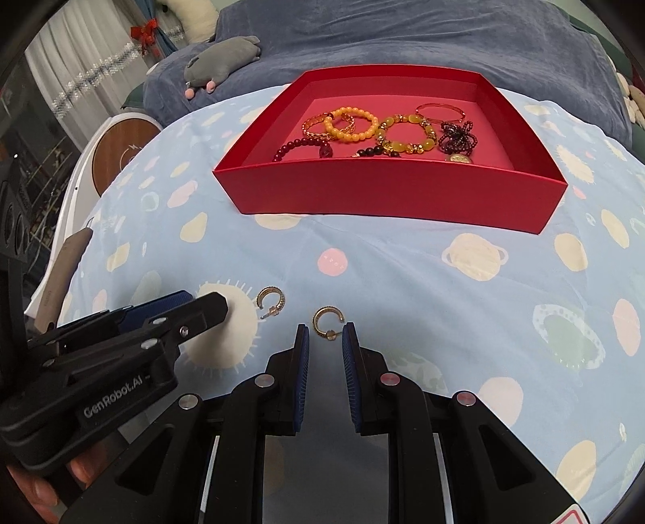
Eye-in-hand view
Measured from the camera, pixel (316, 339) is 0.13 m away.
Pixel (432, 190) and pixel (329, 455) sit about 0.16 m from each other.
Of pixel (468, 364) and pixel (185, 402), the one with the larger depth is pixel (468, 364).
